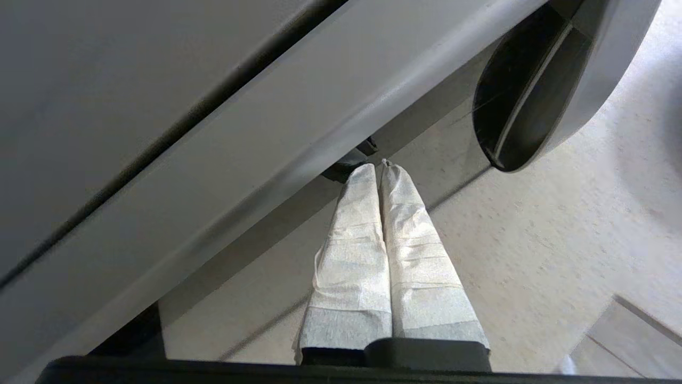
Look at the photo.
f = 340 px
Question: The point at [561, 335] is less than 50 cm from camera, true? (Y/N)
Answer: Y

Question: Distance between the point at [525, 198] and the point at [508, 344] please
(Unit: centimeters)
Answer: 13.9 cm

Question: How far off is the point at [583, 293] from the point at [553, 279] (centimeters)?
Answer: 2.7 cm

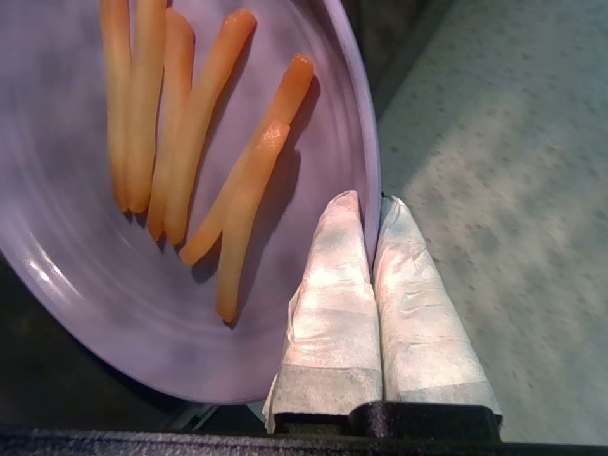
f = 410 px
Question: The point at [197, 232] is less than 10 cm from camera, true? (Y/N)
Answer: N

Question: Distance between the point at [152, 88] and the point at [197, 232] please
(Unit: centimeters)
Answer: 6.1 cm

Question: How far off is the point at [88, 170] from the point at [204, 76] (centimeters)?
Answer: 8.6 cm

